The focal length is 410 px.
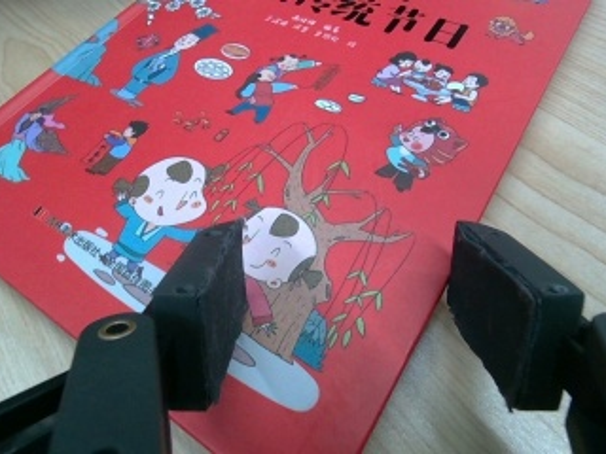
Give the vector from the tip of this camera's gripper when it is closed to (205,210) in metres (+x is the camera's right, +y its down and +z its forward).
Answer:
(-0.039, -0.011, 0.003)

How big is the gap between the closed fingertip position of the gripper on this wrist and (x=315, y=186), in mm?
20

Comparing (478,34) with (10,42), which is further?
(10,42)

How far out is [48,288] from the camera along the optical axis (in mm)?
110

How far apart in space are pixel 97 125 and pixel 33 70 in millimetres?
73

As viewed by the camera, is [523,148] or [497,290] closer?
[497,290]

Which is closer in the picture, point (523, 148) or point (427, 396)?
point (427, 396)

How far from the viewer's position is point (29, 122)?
0.160 m

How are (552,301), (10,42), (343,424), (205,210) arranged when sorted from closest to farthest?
(552,301) < (343,424) < (205,210) < (10,42)

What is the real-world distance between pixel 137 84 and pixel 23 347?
101 mm

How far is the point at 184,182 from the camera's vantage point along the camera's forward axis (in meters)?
0.124

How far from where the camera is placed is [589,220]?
11.9 cm

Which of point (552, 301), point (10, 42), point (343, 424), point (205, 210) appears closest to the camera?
point (552, 301)

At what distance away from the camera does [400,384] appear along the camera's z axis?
9.9 centimetres

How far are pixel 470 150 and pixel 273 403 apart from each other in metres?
0.087

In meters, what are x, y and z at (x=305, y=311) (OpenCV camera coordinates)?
(0.001, 0.019, 0.095)

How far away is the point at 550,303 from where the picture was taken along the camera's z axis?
0.061 meters

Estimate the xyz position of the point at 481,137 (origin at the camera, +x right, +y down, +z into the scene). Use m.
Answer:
(0.053, -0.027, 0.121)

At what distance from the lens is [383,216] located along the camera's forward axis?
105 millimetres

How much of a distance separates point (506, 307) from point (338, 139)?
0.074 metres

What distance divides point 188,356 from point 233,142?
0.267 feet

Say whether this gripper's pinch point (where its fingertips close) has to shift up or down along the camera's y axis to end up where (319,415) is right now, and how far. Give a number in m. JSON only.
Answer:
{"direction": "down", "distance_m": 0.033}

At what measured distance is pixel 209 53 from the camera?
166mm

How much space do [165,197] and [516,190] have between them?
0.107 m

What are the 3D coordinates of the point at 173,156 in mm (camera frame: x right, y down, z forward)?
(-42, -23, 133)

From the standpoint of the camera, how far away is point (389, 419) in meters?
0.095

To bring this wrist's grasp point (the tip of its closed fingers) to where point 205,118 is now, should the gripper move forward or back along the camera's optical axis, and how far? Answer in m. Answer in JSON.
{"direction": "forward", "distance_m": 0.030}
